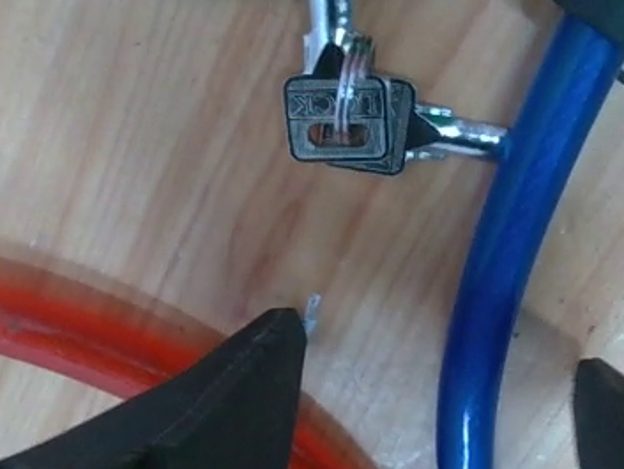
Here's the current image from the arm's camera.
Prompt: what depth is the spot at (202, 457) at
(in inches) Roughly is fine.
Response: It's about 4 in away.

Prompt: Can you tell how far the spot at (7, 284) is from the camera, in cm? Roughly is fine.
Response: Its depth is about 16 cm.

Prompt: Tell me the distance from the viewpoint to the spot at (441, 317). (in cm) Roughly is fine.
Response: That's 15 cm.

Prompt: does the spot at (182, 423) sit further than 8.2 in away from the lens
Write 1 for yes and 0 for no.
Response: 0

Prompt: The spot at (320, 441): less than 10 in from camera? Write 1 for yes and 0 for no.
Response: 1

